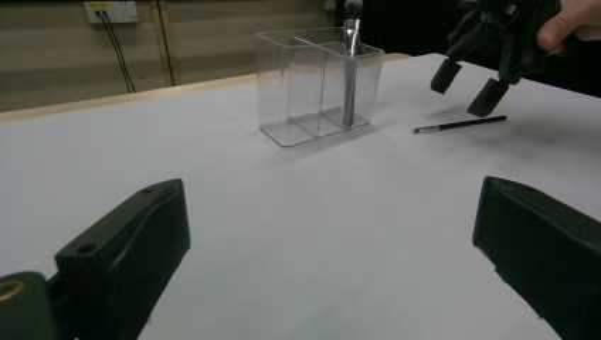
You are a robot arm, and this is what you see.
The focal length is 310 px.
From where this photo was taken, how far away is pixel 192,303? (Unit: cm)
17.3 centimetres

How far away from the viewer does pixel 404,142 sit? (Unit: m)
0.342 metres

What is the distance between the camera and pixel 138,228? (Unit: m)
0.065 metres

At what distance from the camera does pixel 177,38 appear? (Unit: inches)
53.4 inches

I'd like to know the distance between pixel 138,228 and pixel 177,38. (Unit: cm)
151.3 centimetres

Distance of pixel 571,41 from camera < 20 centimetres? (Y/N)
N

